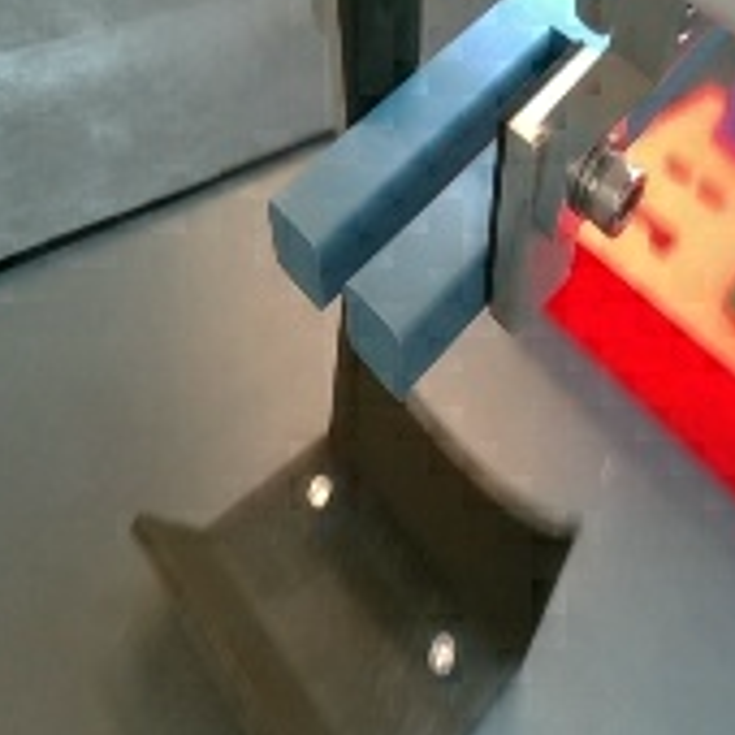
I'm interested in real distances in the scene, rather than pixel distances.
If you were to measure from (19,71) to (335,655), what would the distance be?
0.292 metres

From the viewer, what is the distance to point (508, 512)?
0.249 m

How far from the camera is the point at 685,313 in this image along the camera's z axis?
1.130 ft

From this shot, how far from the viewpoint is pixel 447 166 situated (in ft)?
0.481

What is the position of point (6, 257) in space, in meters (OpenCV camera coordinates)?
(-0.191, -0.044, 0.368)

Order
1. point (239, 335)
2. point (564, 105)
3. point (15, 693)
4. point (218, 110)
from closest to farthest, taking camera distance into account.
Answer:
point (564, 105)
point (15, 693)
point (239, 335)
point (218, 110)

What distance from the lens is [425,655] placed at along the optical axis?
0.272m

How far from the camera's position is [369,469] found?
0.312 meters

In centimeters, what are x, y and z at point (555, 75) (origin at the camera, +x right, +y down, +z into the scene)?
(3.1, -3.7, 10.9)

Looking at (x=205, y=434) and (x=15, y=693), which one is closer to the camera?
(x=15, y=693)

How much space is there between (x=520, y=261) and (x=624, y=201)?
2.1 centimetres

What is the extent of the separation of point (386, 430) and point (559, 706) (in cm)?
11.1

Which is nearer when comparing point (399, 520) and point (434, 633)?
point (434, 633)

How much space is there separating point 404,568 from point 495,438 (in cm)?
8.5

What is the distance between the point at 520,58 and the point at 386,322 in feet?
0.221

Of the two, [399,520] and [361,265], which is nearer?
[361,265]

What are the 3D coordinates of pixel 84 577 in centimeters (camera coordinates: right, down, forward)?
(-11.4, 6.3, 28.2)

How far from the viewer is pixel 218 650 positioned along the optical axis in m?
0.231

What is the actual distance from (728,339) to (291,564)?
0.776 feet

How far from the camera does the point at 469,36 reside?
158 millimetres

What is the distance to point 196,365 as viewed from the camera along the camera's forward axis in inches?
13.84

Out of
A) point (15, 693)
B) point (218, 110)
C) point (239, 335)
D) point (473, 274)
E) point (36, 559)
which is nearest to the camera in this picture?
point (473, 274)

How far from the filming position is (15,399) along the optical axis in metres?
0.326
